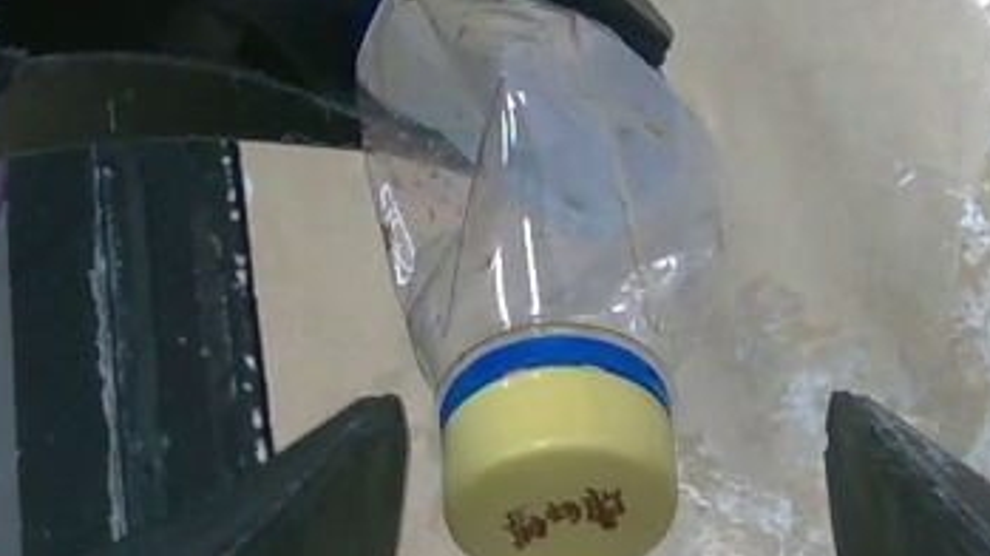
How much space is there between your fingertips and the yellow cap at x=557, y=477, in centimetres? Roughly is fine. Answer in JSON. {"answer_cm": 2}
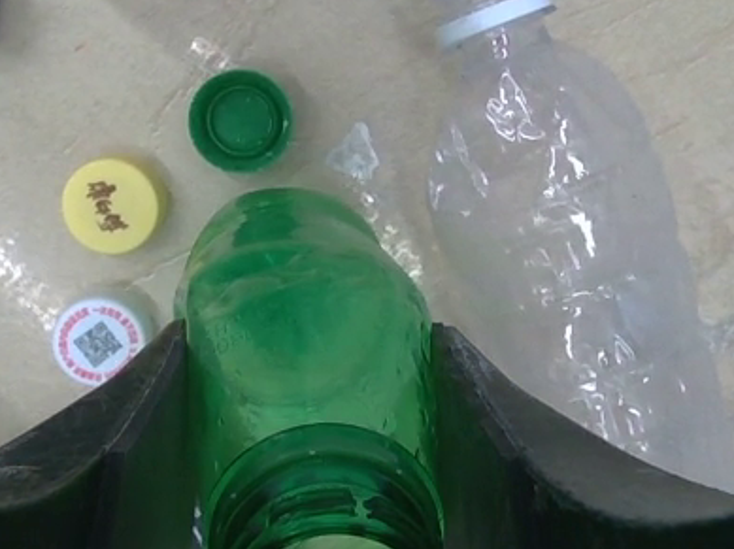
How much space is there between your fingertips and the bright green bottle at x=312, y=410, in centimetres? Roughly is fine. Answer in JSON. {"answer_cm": 4}
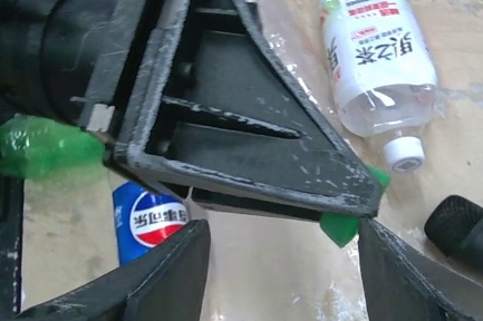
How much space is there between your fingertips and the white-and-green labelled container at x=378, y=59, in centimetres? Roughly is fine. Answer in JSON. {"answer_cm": 25}
